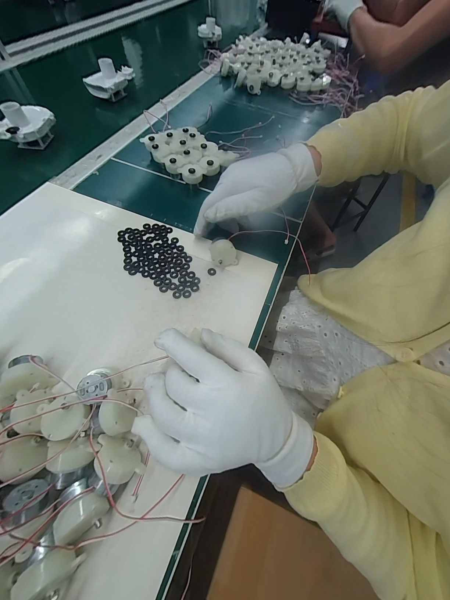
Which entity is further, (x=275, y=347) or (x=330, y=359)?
(x=275, y=347)

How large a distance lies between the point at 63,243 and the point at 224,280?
0.222 m

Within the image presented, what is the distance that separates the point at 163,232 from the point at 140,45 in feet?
5.151

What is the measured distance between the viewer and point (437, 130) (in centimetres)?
22.1

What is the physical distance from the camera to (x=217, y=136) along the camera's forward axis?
0.417 m

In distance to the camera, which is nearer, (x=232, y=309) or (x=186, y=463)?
(x=186, y=463)

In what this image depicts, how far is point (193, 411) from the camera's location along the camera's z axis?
0.169m

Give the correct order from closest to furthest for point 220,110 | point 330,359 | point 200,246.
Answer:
1. point 330,359
2. point 200,246
3. point 220,110

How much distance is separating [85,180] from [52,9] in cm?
97.4

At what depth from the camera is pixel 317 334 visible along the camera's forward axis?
0.275 metres

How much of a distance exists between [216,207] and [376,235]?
5.043 feet

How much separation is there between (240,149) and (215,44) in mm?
528

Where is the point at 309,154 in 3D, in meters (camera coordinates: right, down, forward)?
(0.099, -0.169, 0.250)

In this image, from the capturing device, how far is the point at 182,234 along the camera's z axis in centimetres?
30.5

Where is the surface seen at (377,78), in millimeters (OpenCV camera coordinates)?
(423, -618, 597)

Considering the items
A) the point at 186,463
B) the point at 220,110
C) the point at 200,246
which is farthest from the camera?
the point at 220,110

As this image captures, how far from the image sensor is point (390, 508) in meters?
0.212

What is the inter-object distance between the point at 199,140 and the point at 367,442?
0.477 m

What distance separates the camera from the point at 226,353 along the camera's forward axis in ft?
0.644

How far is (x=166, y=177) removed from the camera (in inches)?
14.34

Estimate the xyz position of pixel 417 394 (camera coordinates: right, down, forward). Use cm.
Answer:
(14.5, 7.2, 16.2)

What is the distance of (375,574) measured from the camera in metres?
0.197
